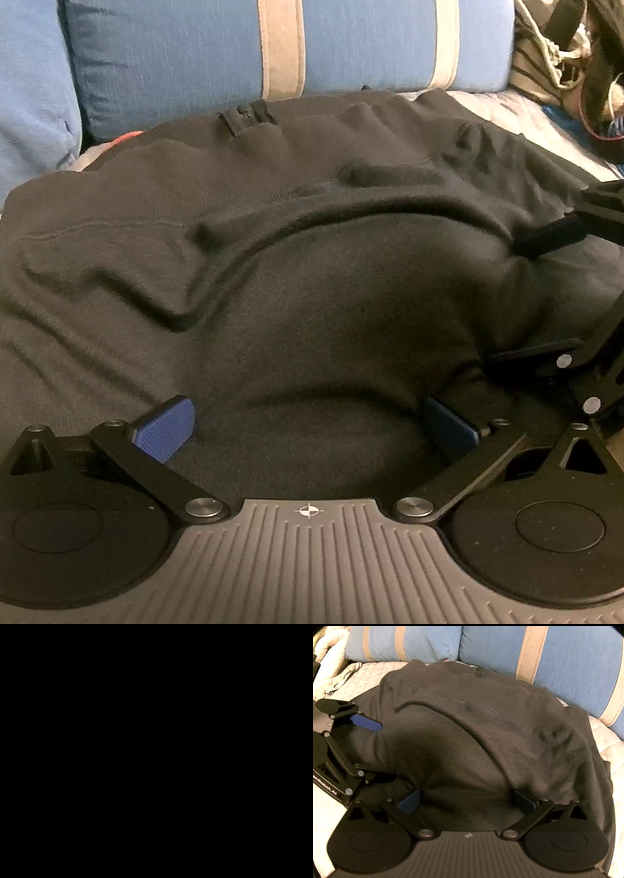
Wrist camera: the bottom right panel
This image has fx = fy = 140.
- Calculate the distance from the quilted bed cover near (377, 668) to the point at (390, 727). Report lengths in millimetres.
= 414
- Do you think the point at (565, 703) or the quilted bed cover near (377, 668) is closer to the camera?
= point at (565, 703)
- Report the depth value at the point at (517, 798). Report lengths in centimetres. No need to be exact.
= 11
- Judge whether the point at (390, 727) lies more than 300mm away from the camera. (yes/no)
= No
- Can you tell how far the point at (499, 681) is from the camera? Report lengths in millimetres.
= 211
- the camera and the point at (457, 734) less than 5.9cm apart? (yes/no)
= No
